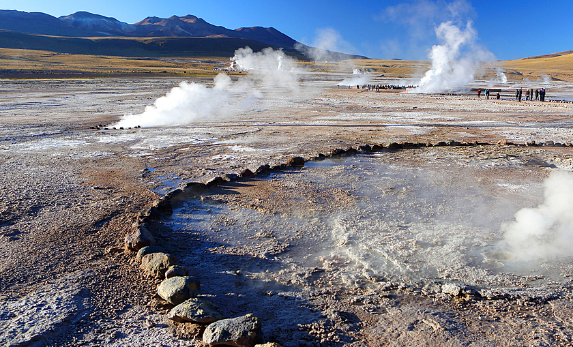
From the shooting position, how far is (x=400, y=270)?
14.0 feet

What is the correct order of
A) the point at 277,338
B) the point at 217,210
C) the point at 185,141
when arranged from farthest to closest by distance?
the point at 185,141 → the point at 217,210 → the point at 277,338

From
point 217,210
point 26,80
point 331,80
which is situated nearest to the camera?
point 217,210

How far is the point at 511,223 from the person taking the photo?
5.43 metres

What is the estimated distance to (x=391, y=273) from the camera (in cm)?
422

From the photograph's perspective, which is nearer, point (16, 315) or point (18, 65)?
point (16, 315)

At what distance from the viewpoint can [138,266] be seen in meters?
4.38

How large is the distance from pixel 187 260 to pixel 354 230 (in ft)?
6.93

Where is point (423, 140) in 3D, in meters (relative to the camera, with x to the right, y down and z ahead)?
(4.07, -0.98, 12.10)

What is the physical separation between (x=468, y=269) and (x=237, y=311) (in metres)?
2.42

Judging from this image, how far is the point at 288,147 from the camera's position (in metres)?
11.2

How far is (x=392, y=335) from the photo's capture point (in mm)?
3204

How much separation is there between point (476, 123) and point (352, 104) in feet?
32.1

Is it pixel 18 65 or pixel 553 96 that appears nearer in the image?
pixel 553 96

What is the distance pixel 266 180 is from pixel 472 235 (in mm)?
3819

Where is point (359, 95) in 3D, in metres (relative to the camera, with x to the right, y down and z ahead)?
(5.92, -6.27, 32.88)

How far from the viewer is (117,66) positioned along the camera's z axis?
259ft

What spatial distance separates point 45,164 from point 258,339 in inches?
307

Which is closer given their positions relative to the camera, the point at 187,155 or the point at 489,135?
the point at 187,155

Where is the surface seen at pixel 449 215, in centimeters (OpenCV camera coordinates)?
(232, 60, 579)

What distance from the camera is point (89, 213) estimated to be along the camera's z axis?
234 inches

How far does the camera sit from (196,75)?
65.0 meters

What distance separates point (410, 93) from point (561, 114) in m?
17.2
